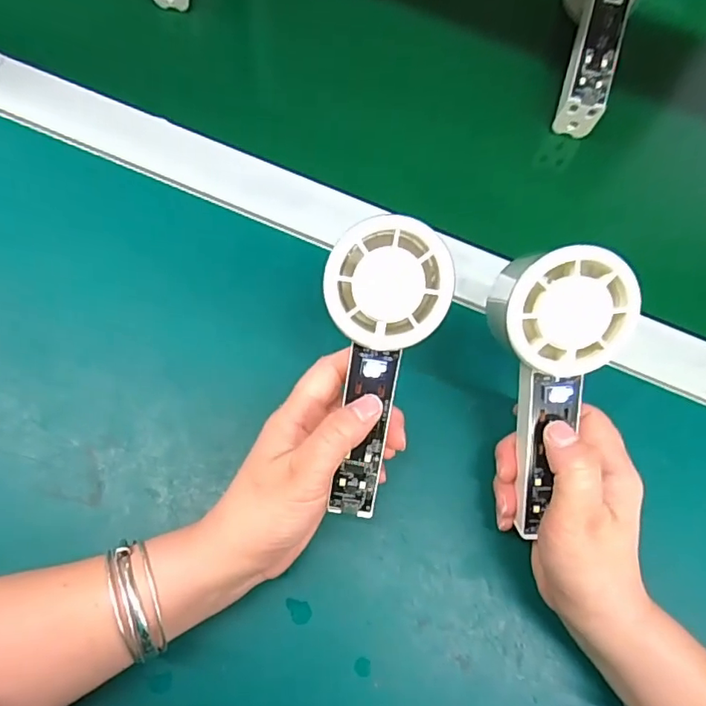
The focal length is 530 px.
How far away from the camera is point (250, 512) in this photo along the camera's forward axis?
254 millimetres

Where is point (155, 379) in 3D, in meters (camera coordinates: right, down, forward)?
(-0.130, 0.020, 0.344)

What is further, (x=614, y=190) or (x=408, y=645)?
(x=614, y=190)

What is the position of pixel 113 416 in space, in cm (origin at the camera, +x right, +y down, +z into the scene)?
(-15.5, 4.3, 33.2)

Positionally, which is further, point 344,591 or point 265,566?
point 344,591

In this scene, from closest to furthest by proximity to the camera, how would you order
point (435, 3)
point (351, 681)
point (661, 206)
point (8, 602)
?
1. point (8, 602)
2. point (351, 681)
3. point (435, 3)
4. point (661, 206)

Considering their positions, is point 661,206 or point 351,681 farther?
point 661,206

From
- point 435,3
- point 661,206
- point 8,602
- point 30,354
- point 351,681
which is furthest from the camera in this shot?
point 661,206

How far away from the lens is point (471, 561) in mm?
318

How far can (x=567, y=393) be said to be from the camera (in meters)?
0.271

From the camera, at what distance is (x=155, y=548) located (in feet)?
0.851

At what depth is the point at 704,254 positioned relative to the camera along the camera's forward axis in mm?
1290

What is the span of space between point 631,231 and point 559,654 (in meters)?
1.326

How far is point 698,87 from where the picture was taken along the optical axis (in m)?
1.202

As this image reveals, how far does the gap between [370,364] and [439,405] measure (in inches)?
4.02

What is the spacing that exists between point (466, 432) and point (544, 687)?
0.532 feet

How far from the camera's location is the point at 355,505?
0.283 meters

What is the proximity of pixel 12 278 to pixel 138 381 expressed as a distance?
0.116 meters

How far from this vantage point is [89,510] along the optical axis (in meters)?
0.313

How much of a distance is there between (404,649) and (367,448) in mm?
131

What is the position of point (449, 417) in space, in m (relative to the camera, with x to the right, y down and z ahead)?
(0.062, 0.045, 0.349)

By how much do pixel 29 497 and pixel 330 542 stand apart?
0.192m

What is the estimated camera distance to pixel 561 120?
0.426m
